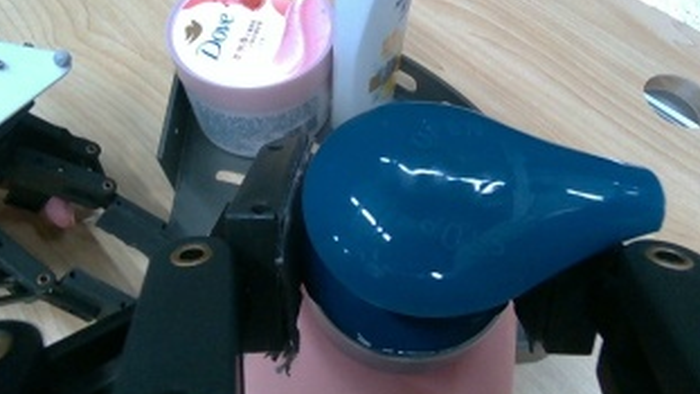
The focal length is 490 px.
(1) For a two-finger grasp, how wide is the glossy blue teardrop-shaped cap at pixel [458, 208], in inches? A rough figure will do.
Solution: ~1in
